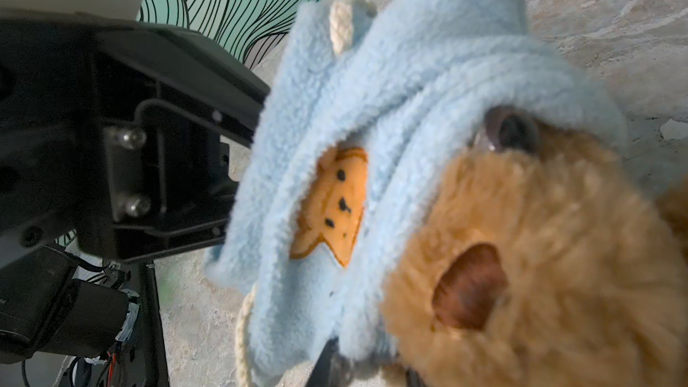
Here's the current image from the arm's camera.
Could you tell me whether the glossy dark eye would fit into a gap 24 millimeters wide?

Yes

Next: overall length of the brown nose. Answer in a sentence.

The estimated length of the brown nose is 18 millimeters.

Depth estimate for the glossy dark eye, please. Answer in a sentence.

The depth of the glossy dark eye is 64 millimeters.

